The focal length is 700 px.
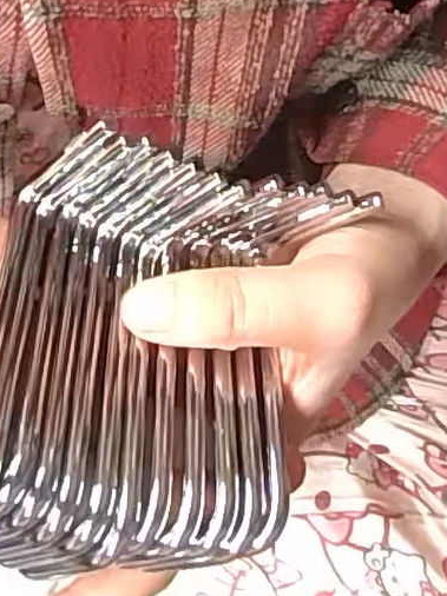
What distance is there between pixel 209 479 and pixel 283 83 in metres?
0.126

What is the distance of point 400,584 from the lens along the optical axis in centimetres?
43.4

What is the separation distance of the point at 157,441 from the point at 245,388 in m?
0.029

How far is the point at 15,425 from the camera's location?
6.58 inches

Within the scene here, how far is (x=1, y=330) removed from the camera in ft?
0.576

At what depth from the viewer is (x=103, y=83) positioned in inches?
8.94

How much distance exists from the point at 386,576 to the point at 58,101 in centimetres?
33.6

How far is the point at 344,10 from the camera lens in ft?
0.664

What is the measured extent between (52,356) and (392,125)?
0.147 meters

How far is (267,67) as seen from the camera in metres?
0.220

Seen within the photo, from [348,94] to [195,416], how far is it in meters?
0.154

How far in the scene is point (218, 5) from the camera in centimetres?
19.3

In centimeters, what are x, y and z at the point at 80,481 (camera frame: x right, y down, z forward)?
(-3.4, 4.2, 16.9)

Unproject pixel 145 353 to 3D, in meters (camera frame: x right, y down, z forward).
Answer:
(-0.021, 0.014, 0.189)

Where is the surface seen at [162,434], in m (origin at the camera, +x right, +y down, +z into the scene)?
(-0.016, 0.033, 0.181)

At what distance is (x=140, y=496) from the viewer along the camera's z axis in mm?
172

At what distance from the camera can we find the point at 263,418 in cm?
19.3
